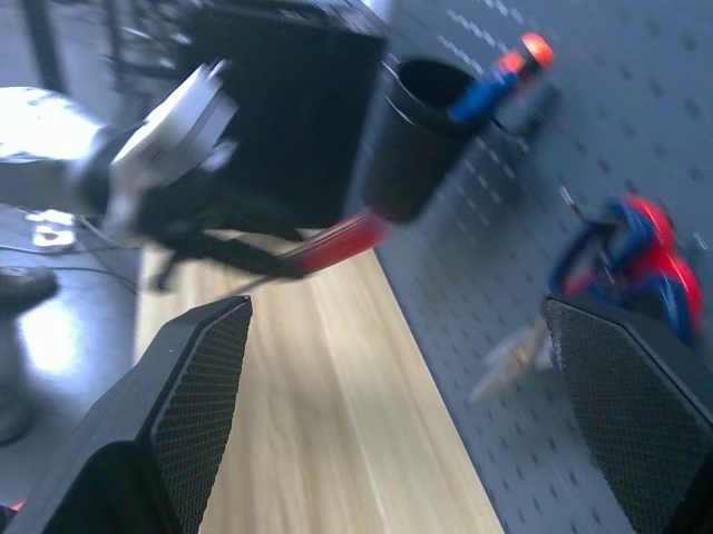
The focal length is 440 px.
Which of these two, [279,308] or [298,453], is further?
[279,308]

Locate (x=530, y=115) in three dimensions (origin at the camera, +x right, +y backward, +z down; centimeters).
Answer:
(13.4, -32.5, -11.3)

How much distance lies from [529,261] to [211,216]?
9.15 inches

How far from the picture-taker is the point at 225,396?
8.6cm

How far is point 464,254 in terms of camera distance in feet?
1.378

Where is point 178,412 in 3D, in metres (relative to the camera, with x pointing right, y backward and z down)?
(-0.026, -0.065, 0.022)

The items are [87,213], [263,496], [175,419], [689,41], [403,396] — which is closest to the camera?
[175,419]

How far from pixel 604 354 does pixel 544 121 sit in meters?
0.277

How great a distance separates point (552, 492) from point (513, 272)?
0.559ft

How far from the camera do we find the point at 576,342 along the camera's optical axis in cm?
9.1

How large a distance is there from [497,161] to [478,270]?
9.9 centimetres

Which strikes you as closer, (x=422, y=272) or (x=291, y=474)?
(x=291, y=474)

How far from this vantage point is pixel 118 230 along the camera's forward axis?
0.854 ft

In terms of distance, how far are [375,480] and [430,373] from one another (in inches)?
5.59

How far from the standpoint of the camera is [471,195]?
15.61 inches

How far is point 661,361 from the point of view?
0.068m

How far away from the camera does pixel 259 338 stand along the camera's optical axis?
45.6cm

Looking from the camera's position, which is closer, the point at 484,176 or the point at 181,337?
the point at 181,337

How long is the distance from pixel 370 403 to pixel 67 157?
322 millimetres

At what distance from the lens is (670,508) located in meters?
0.065

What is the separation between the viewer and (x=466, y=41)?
0.393m

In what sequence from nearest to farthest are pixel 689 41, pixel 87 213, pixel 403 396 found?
pixel 689 41 → pixel 87 213 → pixel 403 396

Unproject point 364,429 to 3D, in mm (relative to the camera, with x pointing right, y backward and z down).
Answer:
(13, -407, 152)
